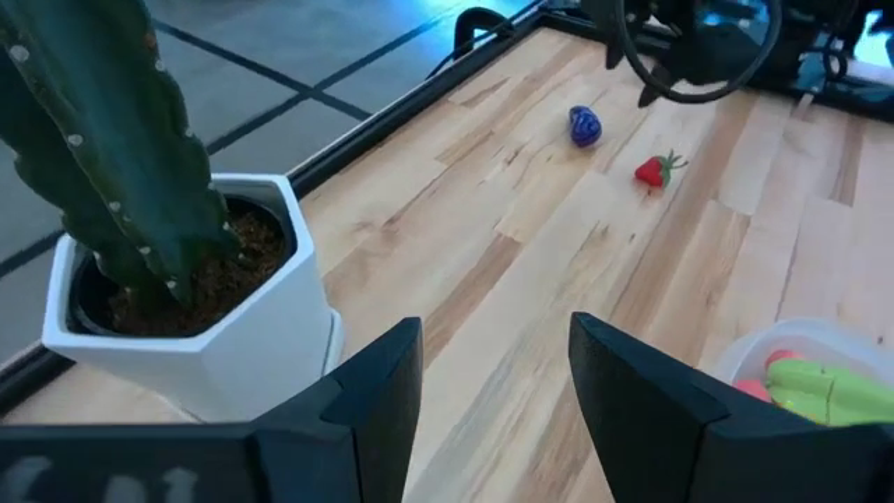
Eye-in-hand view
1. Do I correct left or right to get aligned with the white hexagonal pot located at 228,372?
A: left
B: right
A
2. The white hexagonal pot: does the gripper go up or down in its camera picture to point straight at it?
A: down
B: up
A
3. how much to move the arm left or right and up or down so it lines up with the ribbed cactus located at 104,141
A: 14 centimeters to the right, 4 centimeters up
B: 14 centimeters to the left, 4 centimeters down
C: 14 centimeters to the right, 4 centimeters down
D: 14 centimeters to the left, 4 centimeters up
D
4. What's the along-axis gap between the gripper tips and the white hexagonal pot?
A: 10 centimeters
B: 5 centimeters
A
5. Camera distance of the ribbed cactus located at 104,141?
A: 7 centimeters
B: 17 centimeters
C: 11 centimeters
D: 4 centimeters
B
